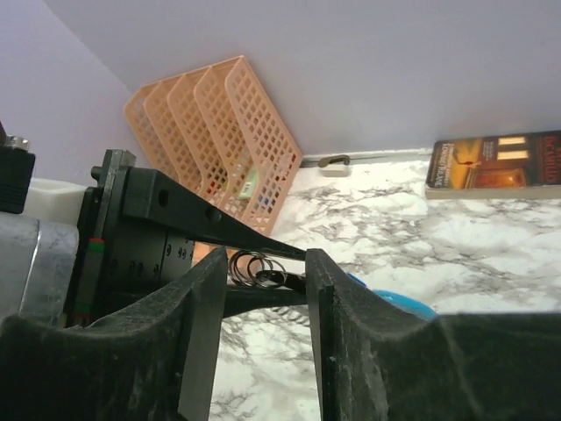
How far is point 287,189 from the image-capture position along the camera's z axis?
770mm

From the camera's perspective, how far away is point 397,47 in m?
0.535

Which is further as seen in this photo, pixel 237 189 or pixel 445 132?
pixel 237 189

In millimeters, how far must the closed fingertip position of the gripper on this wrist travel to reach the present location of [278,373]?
448

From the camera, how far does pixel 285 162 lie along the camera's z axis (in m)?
0.767

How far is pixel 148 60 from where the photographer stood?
745mm

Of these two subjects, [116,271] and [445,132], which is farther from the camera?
[445,132]

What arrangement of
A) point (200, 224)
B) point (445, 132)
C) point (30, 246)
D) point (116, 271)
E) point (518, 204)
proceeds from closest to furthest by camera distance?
point (30, 246) < point (116, 271) < point (200, 224) < point (518, 204) < point (445, 132)

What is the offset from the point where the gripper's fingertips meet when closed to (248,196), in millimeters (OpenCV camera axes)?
(-64, -52, 580)

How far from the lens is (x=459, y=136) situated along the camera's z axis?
62.7 centimetres

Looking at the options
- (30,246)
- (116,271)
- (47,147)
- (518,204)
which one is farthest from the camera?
(47,147)

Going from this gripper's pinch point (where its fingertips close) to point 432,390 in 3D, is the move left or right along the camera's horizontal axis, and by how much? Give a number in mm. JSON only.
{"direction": "right", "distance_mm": 23}

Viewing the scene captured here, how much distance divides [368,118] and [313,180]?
0.572ft

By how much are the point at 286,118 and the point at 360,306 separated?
2.290ft

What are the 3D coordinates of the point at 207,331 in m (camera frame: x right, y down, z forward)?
(-0.022, 0.035, 0.101)

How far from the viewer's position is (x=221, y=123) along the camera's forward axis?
709 mm

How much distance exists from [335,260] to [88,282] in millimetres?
509

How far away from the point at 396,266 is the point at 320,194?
0.237m

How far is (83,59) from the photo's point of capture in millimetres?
748

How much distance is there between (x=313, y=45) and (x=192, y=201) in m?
0.513

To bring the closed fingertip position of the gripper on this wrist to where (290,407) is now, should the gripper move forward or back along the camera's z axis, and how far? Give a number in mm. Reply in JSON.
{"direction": "forward", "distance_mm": 345}

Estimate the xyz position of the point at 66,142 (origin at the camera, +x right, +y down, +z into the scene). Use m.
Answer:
(-0.453, -0.146, 0.717)

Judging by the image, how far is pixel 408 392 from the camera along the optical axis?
4.3cm

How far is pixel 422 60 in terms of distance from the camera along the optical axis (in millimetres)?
538

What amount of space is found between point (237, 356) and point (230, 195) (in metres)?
0.325

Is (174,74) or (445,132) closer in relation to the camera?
(445,132)

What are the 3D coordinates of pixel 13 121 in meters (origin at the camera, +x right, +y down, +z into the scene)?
(-0.507, -0.171, 0.643)
